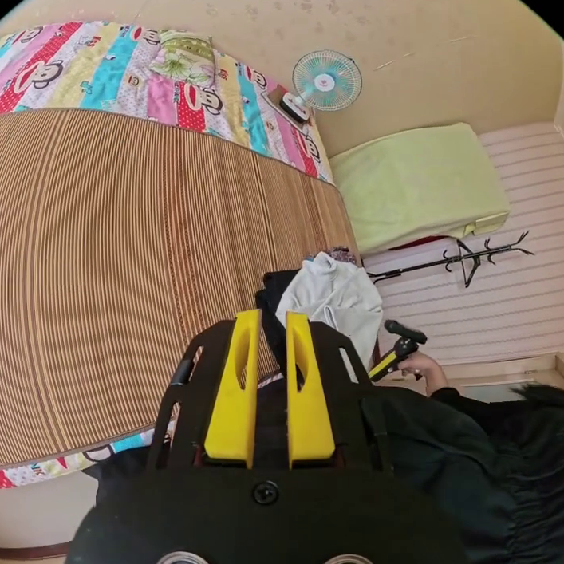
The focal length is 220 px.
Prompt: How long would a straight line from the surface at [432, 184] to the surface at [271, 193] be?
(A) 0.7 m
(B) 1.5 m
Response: (B) 1.5 m

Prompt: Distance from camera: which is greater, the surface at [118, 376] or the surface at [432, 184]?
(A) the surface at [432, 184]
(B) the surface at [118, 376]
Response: (A) the surface at [432, 184]

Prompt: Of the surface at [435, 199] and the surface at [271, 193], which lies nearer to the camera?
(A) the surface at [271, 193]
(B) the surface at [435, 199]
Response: (A) the surface at [271, 193]

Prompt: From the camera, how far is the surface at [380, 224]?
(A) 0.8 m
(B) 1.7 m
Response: (B) 1.7 m

